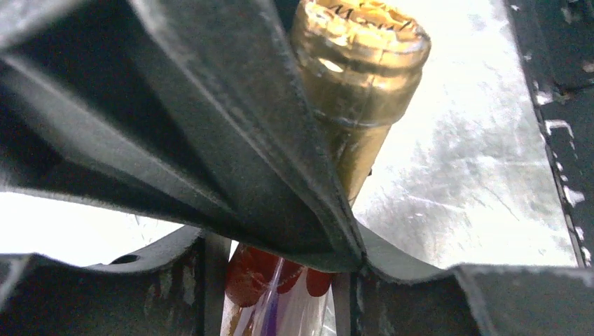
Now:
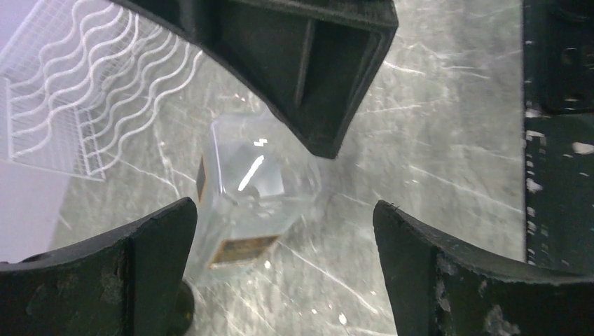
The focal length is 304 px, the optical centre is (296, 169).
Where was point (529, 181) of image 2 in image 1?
[565, 190]
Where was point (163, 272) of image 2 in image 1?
on the gripper
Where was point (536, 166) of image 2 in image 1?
[569, 167]
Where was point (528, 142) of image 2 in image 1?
[549, 137]
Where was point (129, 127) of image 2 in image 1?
hidden
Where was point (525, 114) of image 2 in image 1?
[535, 100]
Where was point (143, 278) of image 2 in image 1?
on the gripper
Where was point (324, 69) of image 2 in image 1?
moved
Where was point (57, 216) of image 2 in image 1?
hidden
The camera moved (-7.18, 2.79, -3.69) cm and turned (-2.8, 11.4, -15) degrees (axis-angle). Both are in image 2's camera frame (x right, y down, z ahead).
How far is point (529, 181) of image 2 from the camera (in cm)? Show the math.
Match in image 1: (565, 190)
Lens distortion: small
Corrected for the turn = (565, 190) rotated by (2.8, -11.4, 15) degrees = (461, 226)
Shift in x = 461 - 529 = -68 px
Pixels from centre = 461 - 296 = 165 px
Depth = (focal length * move right - pixels from centre * move ahead) / shift = (304 * (-7.18) - 165 * (-3.69)) / (-68) = (-2182.72 - (-608.85)) / (-68) = -1573.87 / (-68) = 23.1 cm
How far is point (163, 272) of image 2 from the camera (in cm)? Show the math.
Match in image 1: it moves with the camera, so can't triangulate
Estimated depth: about 11.2 cm
